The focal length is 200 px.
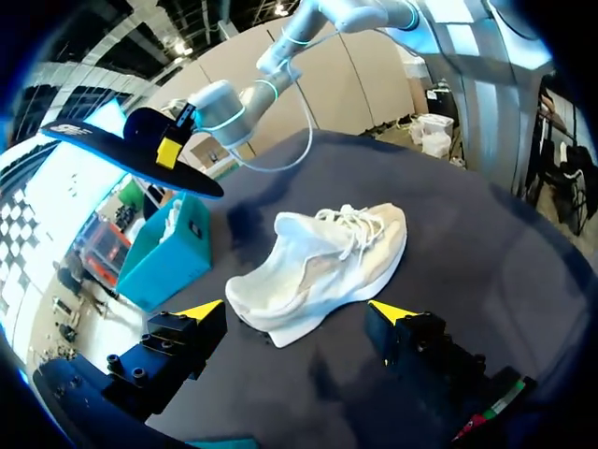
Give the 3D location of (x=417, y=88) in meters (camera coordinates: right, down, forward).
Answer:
(1.649, -1.931, 1.811)

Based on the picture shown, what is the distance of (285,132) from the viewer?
2.093 m

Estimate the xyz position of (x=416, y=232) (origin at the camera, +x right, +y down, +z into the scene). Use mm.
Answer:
(206, 5, 297)

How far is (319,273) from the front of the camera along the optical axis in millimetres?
214

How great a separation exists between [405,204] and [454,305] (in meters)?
0.223

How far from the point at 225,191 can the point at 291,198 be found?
41.9 cm

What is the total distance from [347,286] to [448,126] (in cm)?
233.0

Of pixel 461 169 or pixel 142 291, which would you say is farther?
pixel 142 291

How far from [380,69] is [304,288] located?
2914mm

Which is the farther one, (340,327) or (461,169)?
(461,169)

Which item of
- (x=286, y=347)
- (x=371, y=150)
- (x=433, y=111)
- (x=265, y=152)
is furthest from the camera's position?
(x=433, y=111)

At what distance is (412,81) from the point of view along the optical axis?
1.812m

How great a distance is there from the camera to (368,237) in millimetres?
248

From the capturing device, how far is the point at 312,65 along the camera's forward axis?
167.6 cm

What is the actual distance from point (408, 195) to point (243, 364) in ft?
1.450

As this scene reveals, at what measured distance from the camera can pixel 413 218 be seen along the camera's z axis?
12.56 inches

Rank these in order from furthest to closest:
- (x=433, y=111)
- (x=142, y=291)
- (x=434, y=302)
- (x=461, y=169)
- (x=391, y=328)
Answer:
(x=433, y=111), (x=142, y=291), (x=461, y=169), (x=434, y=302), (x=391, y=328)

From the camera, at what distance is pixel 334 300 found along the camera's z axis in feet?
0.786

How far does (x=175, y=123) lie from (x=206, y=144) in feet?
5.101

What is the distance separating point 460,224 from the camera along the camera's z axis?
26.1 cm

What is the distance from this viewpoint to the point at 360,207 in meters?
0.401

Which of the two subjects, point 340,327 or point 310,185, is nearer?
point 340,327

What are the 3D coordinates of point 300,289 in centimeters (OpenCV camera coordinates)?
(0.4, 6.7, 21.2)
